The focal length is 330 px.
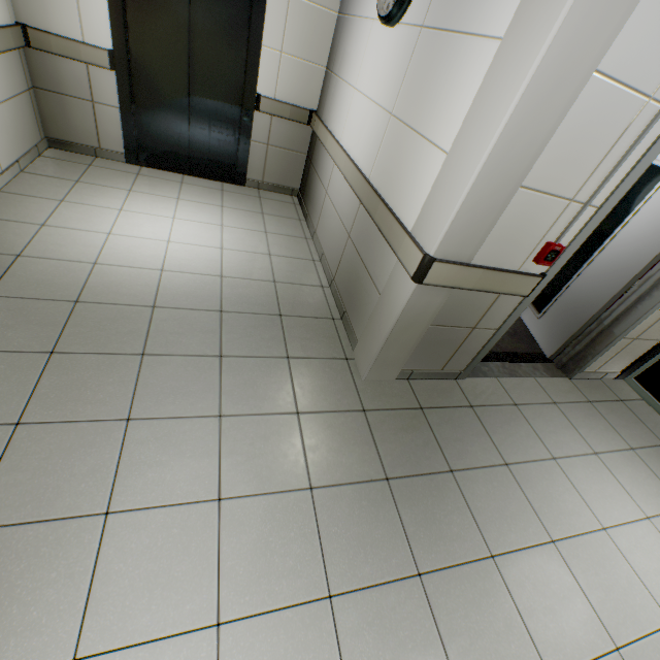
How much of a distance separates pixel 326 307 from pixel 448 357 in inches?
47.3

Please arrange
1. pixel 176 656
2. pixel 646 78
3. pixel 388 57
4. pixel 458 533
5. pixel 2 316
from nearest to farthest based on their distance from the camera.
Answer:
pixel 176 656 < pixel 646 78 < pixel 458 533 < pixel 2 316 < pixel 388 57

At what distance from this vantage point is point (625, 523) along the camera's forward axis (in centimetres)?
234

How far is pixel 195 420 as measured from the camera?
200 centimetres

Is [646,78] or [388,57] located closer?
[646,78]

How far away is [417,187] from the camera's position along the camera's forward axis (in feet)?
6.89

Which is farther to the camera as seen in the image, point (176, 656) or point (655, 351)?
point (655, 351)

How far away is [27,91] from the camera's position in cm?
349

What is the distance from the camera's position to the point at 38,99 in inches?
144

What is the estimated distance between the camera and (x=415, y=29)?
2.21 meters

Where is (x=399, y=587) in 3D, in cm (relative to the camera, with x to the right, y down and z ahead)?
(35, 130, 167)

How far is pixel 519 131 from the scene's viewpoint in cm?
150

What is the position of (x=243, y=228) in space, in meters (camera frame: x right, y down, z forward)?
(-1.01, -1.19, 3.88)

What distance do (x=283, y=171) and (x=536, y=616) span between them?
16.9 ft

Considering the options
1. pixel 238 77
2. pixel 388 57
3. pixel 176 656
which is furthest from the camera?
pixel 238 77

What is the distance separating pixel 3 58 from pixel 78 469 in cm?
396

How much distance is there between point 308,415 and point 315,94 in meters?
4.07

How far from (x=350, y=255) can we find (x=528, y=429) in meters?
2.14

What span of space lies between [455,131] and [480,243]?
62 cm

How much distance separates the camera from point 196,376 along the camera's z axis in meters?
2.23

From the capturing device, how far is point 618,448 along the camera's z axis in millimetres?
2908

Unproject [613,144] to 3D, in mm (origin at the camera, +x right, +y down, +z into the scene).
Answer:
(1449, -948, 1689)

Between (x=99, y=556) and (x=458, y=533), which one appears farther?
(x=458, y=533)
